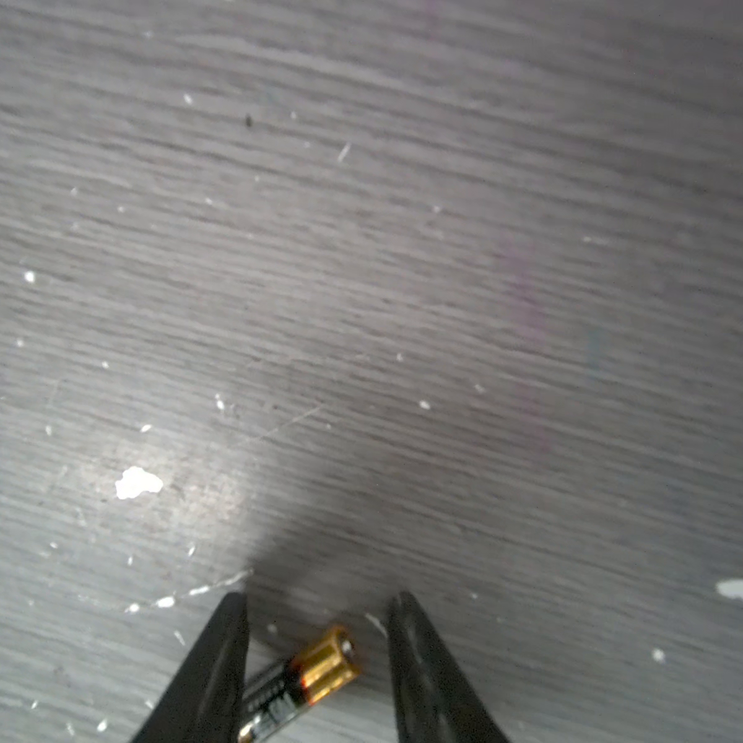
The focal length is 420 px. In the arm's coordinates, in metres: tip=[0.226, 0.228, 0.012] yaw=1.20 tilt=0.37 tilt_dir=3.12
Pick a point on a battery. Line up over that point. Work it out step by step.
Battery: pixel (303, 679)
Where the gripper would land: (316, 603)
Error right in the image ≈ -0.002 m
Error up in the image ≈ -0.012 m
Image right, in the arm's axes = (cos(yaw), sin(yaw)) = (cos(1.20), sin(1.20)) = (0.362, 0.932)
Image up, in the arm's axes = (-sin(yaw), cos(yaw)) = (-0.932, 0.362)
Move = error right * image right + error up * image up = -0.002 * (0.362, 0.932) + (-0.012) * (-0.932, 0.362) = (0.010, -0.006) m
Goal = tip + move = (0.226, 0.228) + (0.010, -0.006) = (0.236, 0.222) m
Distance to move = sqrt(0.010^2 + (-0.006)^2) = 0.012 m
Lined up to begin with (within 0.02 m)? 0.012 < 0.02, so yes
